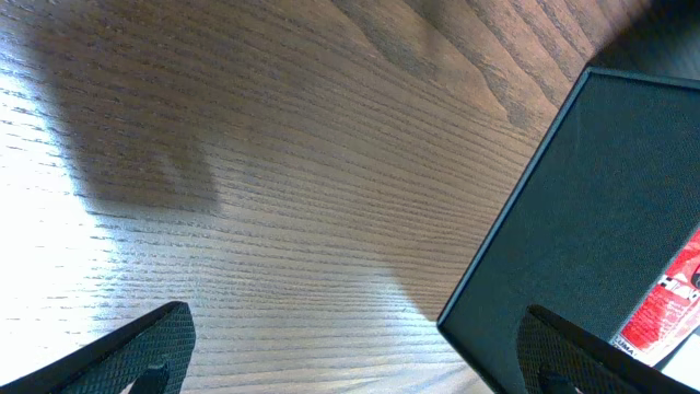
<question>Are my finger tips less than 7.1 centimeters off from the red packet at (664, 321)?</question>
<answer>nope</answer>
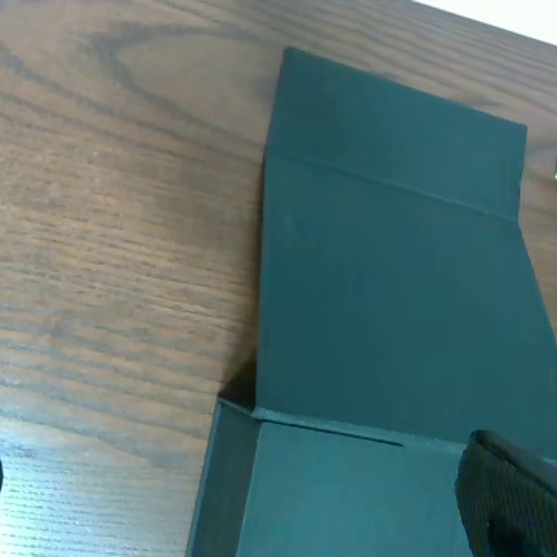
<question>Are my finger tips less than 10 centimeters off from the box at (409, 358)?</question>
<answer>nope</answer>
